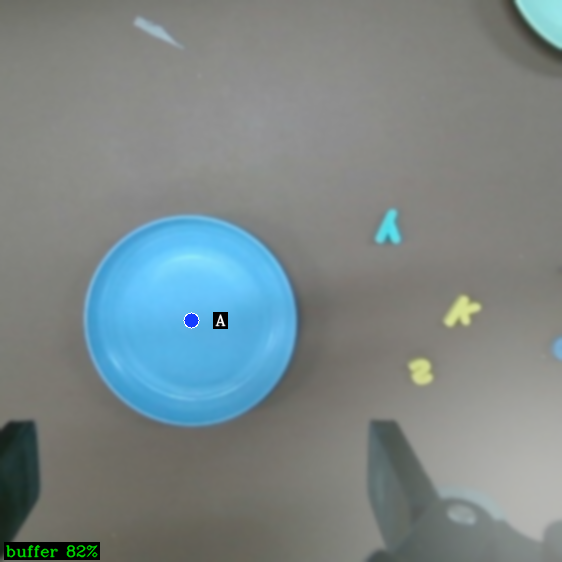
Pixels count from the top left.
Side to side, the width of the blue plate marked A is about 7.9 inches.
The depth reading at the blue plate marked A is 21.2 inches.
